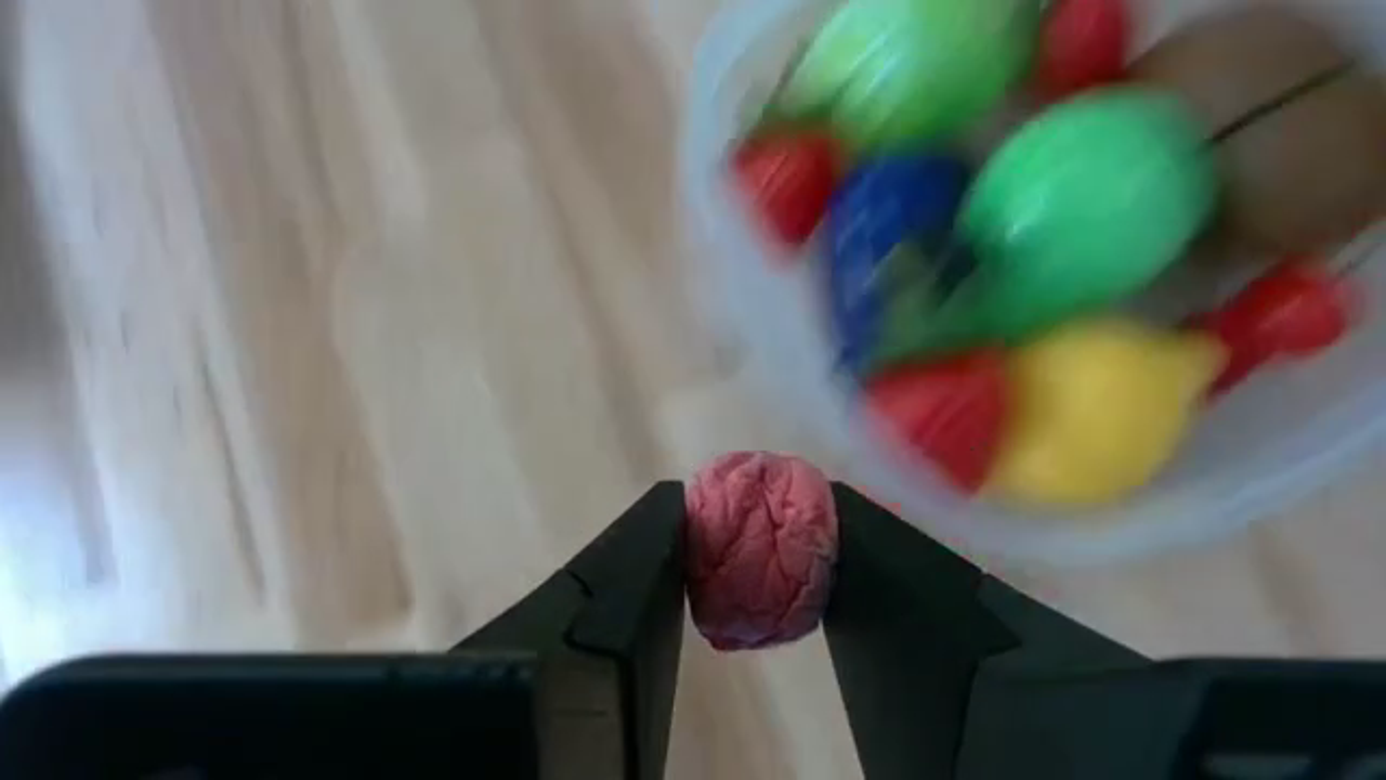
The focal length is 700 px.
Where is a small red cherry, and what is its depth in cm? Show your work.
Pixel: (1086, 35)
Edge pixels: (1038, 50), (1127, 50)
Apparent span = 1127 - 1038 = 89 px
Real span ~ 2.1 cm
Depth = focal length * real span / apparent span = 700 * 2.1 / 89 = 16.5 cm
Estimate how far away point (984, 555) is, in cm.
19.4
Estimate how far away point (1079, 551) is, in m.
0.191
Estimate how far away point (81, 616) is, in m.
0.219
